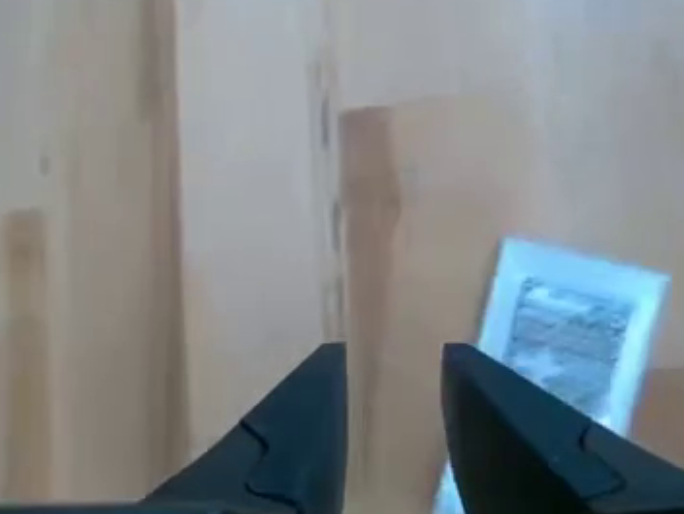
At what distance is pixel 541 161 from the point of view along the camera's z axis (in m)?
0.138

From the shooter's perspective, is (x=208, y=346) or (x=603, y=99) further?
(x=208, y=346)

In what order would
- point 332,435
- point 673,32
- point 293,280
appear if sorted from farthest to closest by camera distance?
point 293,280 > point 673,32 > point 332,435

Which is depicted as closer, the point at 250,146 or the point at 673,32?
the point at 673,32

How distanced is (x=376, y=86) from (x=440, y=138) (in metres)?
0.021

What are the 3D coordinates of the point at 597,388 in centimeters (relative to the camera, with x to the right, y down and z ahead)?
(5.4, 2.8, 13.1)

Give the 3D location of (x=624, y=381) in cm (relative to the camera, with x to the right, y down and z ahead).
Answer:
(5.9, 2.6, 13.0)

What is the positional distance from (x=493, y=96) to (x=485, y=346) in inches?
2.23

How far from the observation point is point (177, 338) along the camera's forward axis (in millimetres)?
165

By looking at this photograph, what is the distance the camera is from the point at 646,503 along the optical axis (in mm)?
56

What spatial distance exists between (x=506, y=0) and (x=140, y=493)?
6.05 inches

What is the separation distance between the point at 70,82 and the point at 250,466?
0.156 m

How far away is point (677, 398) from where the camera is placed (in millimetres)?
126

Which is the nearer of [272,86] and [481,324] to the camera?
[481,324]

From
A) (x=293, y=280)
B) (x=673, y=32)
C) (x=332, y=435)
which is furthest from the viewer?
(x=293, y=280)

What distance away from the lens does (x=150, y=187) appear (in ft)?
0.562

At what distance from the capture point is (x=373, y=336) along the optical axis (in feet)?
0.486

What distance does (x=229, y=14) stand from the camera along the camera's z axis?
16.6 cm

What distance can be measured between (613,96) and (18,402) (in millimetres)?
178

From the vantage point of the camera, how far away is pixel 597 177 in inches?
5.28

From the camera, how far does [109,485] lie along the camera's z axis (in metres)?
0.169

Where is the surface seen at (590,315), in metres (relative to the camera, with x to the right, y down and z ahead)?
(0.053, 0.012, 0.133)

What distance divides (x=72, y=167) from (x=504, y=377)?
0.143 metres
